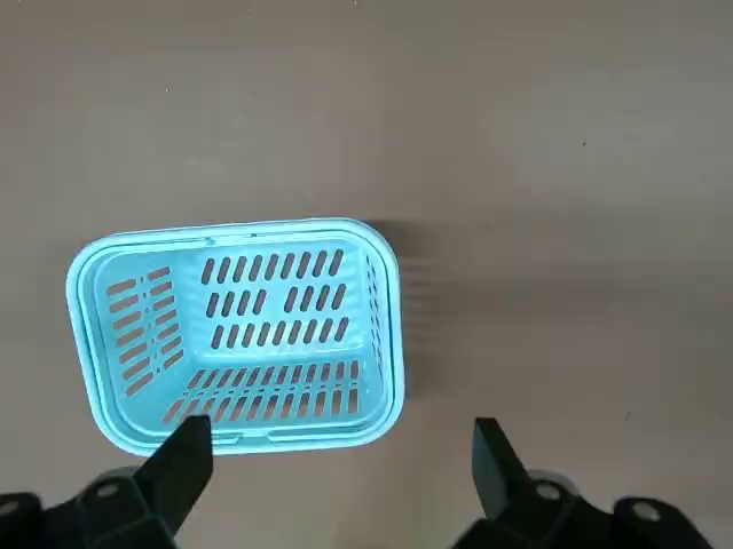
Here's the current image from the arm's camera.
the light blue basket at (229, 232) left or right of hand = Left
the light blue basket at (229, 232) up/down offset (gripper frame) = 6.2 cm up
